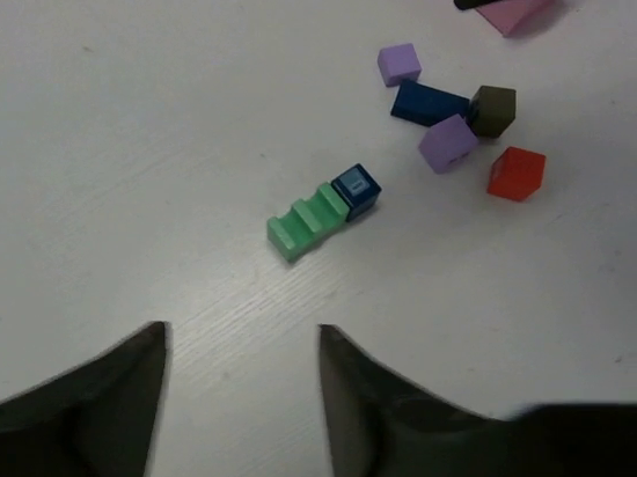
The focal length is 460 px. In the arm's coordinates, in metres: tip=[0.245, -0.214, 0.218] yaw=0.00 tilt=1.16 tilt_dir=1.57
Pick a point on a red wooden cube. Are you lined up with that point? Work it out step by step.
Red wooden cube: at (517, 173)
Where the gripper would land if lowered vertically: (249, 377)
Offset right in the image ≈ 0.207 m
Offset up in the image ≈ 0.154 m
Image right, in the arm's axes = (cos(yaw), sin(yaw)) = (cos(0.00), sin(0.00)) = (1.000, 0.000)
Image up, in the arm's axes = (-sin(yaw), cos(yaw)) = (0.000, 1.000)
Move = offset right · image right + offset up · image up = 0.207 · (1.000, 0.000) + 0.154 · (0.000, 1.000) = (0.207, 0.154) m
New position = tip + move = (0.245, -0.214) + (0.207, 0.154) = (0.452, -0.060) m
Distance to move = √(0.207² + 0.154²) = 0.258 m
Lined up (within 0.02 m)? 0.258 ≥ 0.02, so no
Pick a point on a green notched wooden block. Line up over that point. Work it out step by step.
Green notched wooden block: at (314, 219)
Where the gripper would land if lowered vertically: (249, 377)
Offset right in the image ≈ 0.049 m
Offset up in the image ≈ 0.116 m
Image right, in the arm's axes = (cos(yaw), sin(yaw)) = (cos(0.00), sin(0.00)) = (1.000, 0.000)
Image up, in the arm's axes = (-sin(yaw), cos(yaw)) = (0.000, 1.000)
Move = offset right · image right + offset up · image up = 0.049 · (1.000, 0.000) + 0.116 · (0.000, 1.000) = (0.049, 0.116) m
New position = tip + move = (0.245, -0.214) + (0.049, 0.116) = (0.294, -0.098) m
Distance to move = √(0.049² + 0.116²) = 0.126 m
Lined up before moving (within 0.02 m)? 0.126 ≥ 0.02, so no
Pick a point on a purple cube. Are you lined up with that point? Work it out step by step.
Purple cube: at (447, 141)
Where the gripper would land if lowered vertically: (249, 377)
Offset right in the image ≈ 0.156 m
Offset up in the image ≈ 0.181 m
Image right, in the arm's axes = (cos(yaw), sin(yaw)) = (cos(0.00), sin(0.00)) = (1.000, 0.000)
Image up, in the arm's axes = (-sin(yaw), cos(yaw)) = (0.000, 1.000)
Move = offset right · image right + offset up · image up = 0.156 · (1.000, 0.000) + 0.181 · (0.000, 1.000) = (0.156, 0.181) m
New position = tip + move = (0.245, -0.214) + (0.156, 0.181) = (0.401, -0.033) m
Distance to move = √(0.156² + 0.181²) = 0.239 m
Lined up (within 0.02 m)? 0.239 ≥ 0.02, so no
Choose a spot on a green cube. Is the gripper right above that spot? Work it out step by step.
Green cube: at (491, 115)
Where the gripper would land if lowered vertically: (249, 377)
Offset right in the image ≈ 0.194 m
Offset up in the image ≈ 0.206 m
Image right, in the arm's axes = (cos(yaw), sin(yaw)) = (cos(0.00), sin(0.00)) = (1.000, 0.000)
Image up, in the arm's axes = (-sin(yaw), cos(yaw)) = (0.000, 1.000)
Move = offset right · image right + offset up · image up = 0.194 · (1.000, 0.000) + 0.206 · (0.000, 1.000) = (0.194, 0.206) m
New position = tip + move = (0.245, -0.214) + (0.194, 0.206) = (0.439, -0.008) m
Distance to move = √(0.194² + 0.206²) = 0.283 m
Lined up (within 0.02 m)? 0.283 ≥ 0.02, so no
